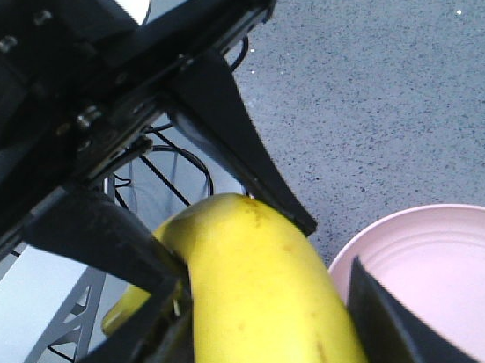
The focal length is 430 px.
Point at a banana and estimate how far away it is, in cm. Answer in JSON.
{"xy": [277, 347], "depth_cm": 8.6}
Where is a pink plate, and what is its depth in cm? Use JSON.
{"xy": [463, 265], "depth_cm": 32.2}
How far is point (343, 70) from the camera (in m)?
0.461
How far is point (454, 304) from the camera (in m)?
0.308
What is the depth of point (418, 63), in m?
0.448
